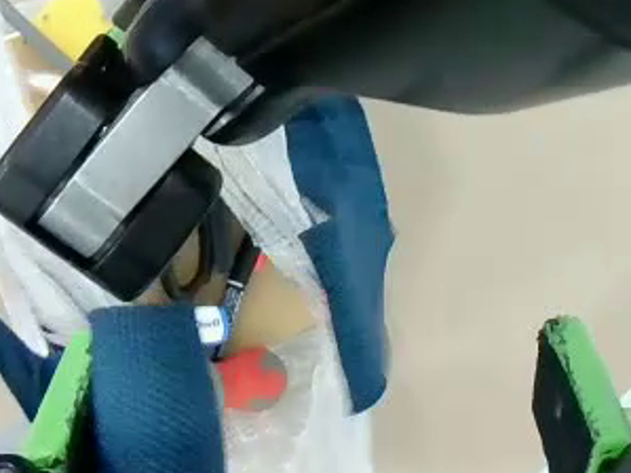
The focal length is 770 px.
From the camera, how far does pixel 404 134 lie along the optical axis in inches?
17.56

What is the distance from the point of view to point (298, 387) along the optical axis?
0.434 meters

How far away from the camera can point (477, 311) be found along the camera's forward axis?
45.8 centimetres

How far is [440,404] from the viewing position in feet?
1.486

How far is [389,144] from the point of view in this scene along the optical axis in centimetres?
44.4

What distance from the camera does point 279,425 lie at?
1.416ft

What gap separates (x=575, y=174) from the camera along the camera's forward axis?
0.473 m

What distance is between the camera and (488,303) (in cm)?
45.9

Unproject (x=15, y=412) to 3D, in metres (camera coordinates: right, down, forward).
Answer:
(-0.166, 0.101, 0.398)

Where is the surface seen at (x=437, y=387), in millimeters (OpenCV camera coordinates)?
(73, 92, 453)

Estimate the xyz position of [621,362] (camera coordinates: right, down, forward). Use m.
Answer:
(0.203, 0.087, 0.480)

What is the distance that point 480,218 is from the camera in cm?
45.8
